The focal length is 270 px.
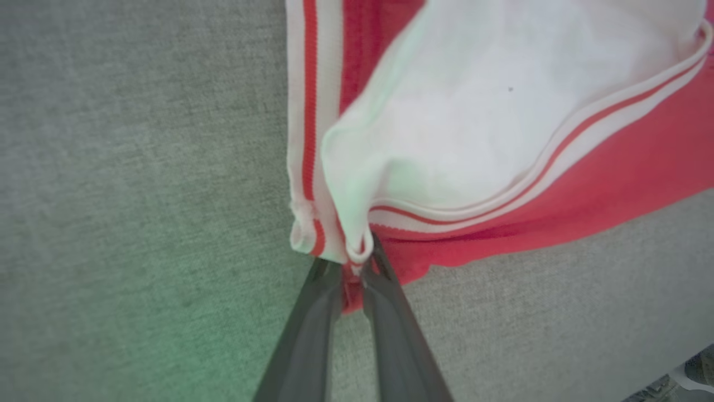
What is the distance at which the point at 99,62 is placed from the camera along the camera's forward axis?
0.09 meters

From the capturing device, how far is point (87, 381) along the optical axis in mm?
99

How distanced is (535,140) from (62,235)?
0.17 metres

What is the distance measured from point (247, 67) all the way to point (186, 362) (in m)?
0.11

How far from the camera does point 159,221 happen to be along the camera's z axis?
9.8 cm

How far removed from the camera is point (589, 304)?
5.45 inches

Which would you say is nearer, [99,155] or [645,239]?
[99,155]

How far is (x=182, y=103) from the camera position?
0.09 m

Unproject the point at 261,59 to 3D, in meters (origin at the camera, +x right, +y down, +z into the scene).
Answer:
(-0.032, -0.047, 0.095)

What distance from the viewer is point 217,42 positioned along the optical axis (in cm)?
9.3

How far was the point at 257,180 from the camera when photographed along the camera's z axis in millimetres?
100

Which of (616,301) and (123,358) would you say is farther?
(616,301)

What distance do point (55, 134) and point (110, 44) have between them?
35 millimetres

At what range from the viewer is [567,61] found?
0.339ft

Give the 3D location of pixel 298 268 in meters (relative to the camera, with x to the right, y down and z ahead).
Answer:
(-0.022, 0.028, 0.106)

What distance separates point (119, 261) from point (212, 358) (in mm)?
50

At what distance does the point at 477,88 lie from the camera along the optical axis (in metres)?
0.10

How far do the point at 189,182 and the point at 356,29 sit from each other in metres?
0.08

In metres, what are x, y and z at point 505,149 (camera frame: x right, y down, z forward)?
(0.056, -0.017, 0.102)

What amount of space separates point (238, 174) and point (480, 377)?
14.4 centimetres
